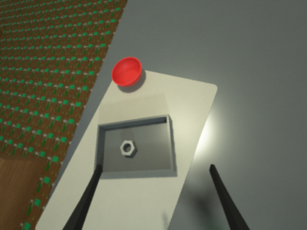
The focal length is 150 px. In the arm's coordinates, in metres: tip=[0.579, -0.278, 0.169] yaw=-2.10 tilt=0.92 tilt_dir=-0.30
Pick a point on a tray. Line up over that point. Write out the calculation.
Tray: pixel (145, 143)
Where the gripper would land, going straight down: (181, 167)
Gap right in the image ≈ -0.077 m
Gap up in the image ≈ 0.051 m
Image right, in the arm's axes = (cos(yaw), sin(yaw)) = (cos(-2.10), sin(-2.10)) = (-0.505, -0.863)
Image up, in the arm's axes = (-sin(yaw), cos(yaw)) = (0.863, -0.505)
Move = gap right × image right + gap up × image up = -0.077 × (-0.505, -0.863) + 0.051 × (0.863, -0.505) = (0.083, 0.041) m
New position = tip + move = (0.579, -0.278) + (0.083, 0.041) = (0.662, -0.237) m
Length of the move = √(0.083² + 0.041²) = 0.093 m
Already lined up (within 0.02 m)? 0.093 ≥ 0.02, so no
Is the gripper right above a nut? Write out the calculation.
Nut: pixel (125, 148)
Where the gripper would land, going straight down: (181, 167)
Gap right in the image ≈ -0.127 m
Gap up in the image ≈ 0.041 m
Image right, in the arm's axes = (cos(yaw), sin(yaw)) = (cos(-2.10), sin(-2.10)) = (-0.505, -0.863)
Image up, in the arm's axes = (-sin(yaw), cos(yaw)) = (0.863, -0.505)
Move = gap right × image right + gap up × image up = -0.127 × (-0.505, -0.863) + 0.041 × (0.863, -0.505) = (0.100, 0.089) m
New position = tip + move = (0.579, -0.278) + (0.100, 0.089) = (0.679, -0.189) m
Length of the move = √(0.100² + 0.089²) = 0.134 m
Lined up (within 0.02 m)? 0.134 ≥ 0.02, so no
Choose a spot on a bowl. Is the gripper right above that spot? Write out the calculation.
Bowl: pixel (127, 72)
Where the gripper would land, going straight down: (181, 167)
Gap right in the image ≈ -0.139 m
Gap up in the image ≈ 0.260 m
Image right, in the arm's axes = (cos(yaw), sin(yaw)) = (cos(-2.10), sin(-2.10)) = (-0.505, -0.863)
Image up, in the arm's axes = (-sin(yaw), cos(yaw)) = (0.863, -0.505)
Move = gap right × image right + gap up × image up = -0.139 × (-0.505, -0.863) + 0.260 × (0.863, -0.505) = (0.295, -0.011) m
New position = tip + move = (0.579, -0.278) + (0.295, -0.011) = (0.874, -0.289) m
Length of the move = √(0.295² + (-0.011)²) = 0.295 m
Lined up (within 0.02 m)? 0.295 ≥ 0.02, so no
